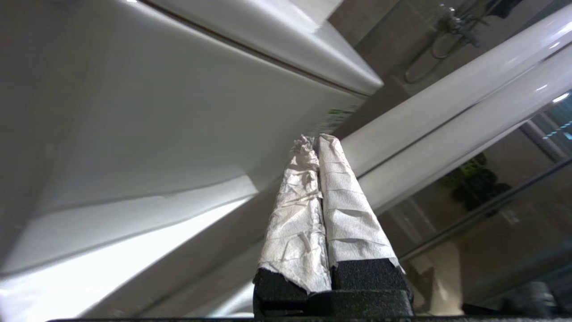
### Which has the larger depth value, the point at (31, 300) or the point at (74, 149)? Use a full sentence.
Comparing how far the point at (31, 300) and the point at (74, 149) are from the camera, the farther is the point at (31, 300).

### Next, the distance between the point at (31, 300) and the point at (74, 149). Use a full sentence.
Measured in 3D, the distance from the point at (31, 300) to the point at (74, 149) is 193mm.

